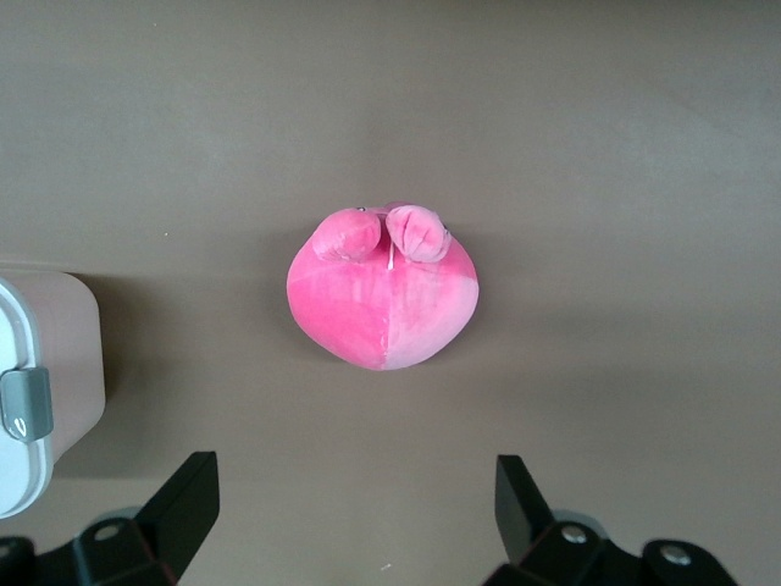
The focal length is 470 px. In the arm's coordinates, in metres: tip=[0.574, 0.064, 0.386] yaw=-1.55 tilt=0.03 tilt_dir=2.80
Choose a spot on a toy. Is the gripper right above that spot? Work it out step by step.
Toy: at (385, 288)
Where the gripper would land: (381, 320)
Error right in the image: about 0.003 m
Error up in the image: about 0.028 m
Image right, in the arm's axes = (cos(yaw), sin(yaw)) = (cos(-1.55), sin(-1.55)) = (0.021, -1.000)
Image up, in the arm's axes = (-sin(yaw), cos(yaw)) = (1.000, 0.021)
Move = error right * image right + error up * image up = 0.003 * (0.021, -1.000) + 0.028 * (1.000, 0.021) = (0.028, -0.002) m
Goal = tip + move = (0.574, 0.064) + (0.028, -0.002) = (0.602, 0.062) m
Distance to move = sqrt(0.028^2 + (-0.002)^2) = 0.028 m
Lined up (within 0.02 m)? 0.028 >= 0.02, so no
